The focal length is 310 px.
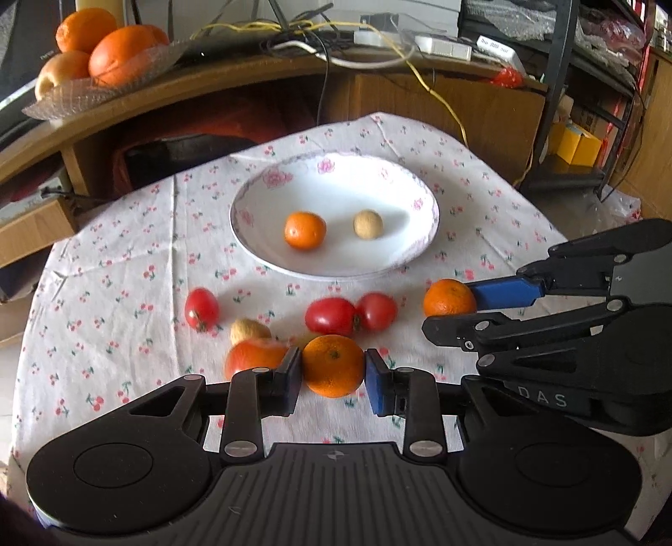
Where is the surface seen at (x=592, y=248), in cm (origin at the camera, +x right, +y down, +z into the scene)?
(13.7, -1.9, 12.5)

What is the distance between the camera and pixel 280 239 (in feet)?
0.887

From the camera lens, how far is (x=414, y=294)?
0.243 m

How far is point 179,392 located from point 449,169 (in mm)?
388

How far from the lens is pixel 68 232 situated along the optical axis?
28.7 cm

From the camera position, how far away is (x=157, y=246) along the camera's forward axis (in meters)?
0.277

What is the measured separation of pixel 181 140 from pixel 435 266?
39.5cm

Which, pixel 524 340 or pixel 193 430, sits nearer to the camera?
pixel 193 430

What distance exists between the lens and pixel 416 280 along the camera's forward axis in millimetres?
252

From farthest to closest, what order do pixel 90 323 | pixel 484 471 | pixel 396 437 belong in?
1. pixel 90 323
2. pixel 396 437
3. pixel 484 471

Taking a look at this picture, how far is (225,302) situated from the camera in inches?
9.33

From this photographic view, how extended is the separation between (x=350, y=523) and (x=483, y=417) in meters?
0.047

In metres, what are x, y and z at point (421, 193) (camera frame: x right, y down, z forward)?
(0.081, -0.085, 0.280)

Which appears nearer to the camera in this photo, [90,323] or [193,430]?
[193,430]

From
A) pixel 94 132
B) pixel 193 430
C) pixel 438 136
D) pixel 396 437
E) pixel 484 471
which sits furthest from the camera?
pixel 438 136

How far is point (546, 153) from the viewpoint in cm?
77.9

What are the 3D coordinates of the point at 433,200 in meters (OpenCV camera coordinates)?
(0.088, -0.074, 0.266)

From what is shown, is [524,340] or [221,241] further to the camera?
[221,241]

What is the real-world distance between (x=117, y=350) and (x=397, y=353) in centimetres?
21.4

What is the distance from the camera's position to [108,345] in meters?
0.202

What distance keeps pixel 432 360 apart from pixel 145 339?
215 mm

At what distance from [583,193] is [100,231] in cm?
129.8

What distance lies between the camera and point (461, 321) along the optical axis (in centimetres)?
15.0
